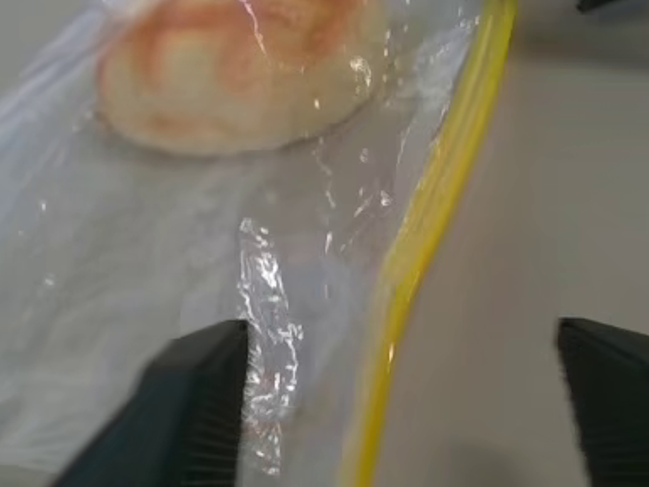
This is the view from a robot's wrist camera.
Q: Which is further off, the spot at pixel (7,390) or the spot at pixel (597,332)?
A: spot at pixel (7,390)
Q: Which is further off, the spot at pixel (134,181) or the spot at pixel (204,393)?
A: spot at pixel (134,181)
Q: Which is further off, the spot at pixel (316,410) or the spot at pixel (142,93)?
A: spot at pixel (142,93)
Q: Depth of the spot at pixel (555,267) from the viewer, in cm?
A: 14.2
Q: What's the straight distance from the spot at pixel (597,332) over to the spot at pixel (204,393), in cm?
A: 5.7
